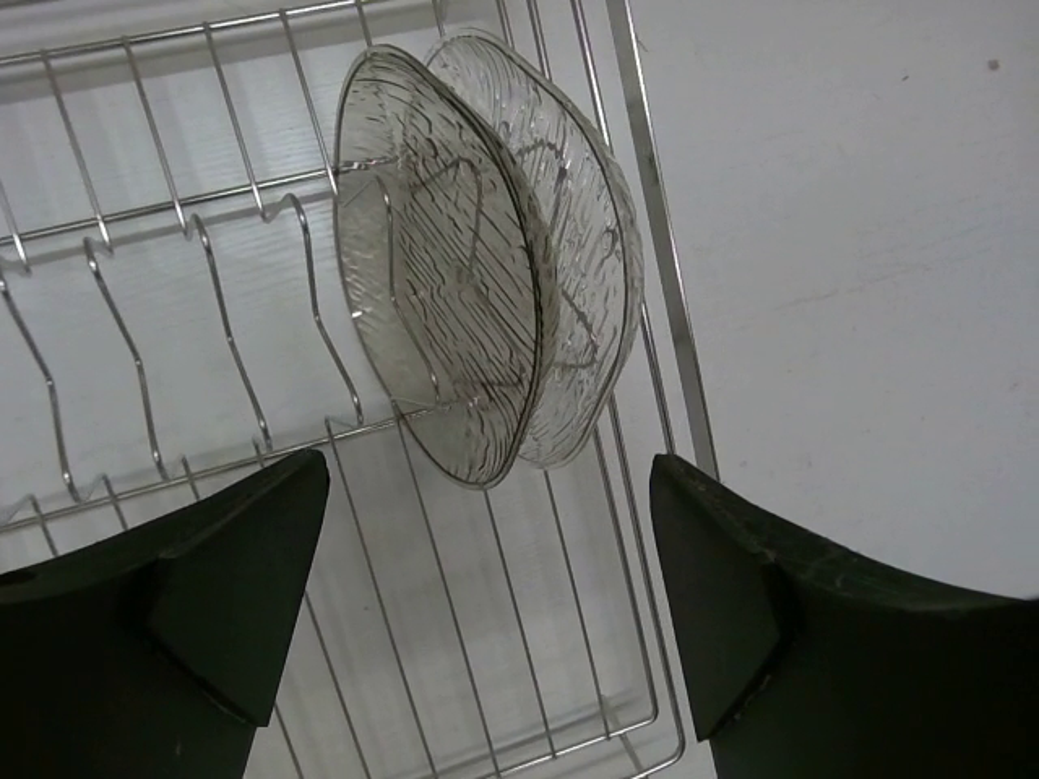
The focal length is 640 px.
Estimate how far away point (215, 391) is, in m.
0.28
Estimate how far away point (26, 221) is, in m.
0.26
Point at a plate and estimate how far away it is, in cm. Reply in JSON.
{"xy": [569, 163], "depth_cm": 16.4}
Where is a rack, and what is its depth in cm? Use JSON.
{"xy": [575, 656], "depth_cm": 34.5}
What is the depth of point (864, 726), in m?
0.06
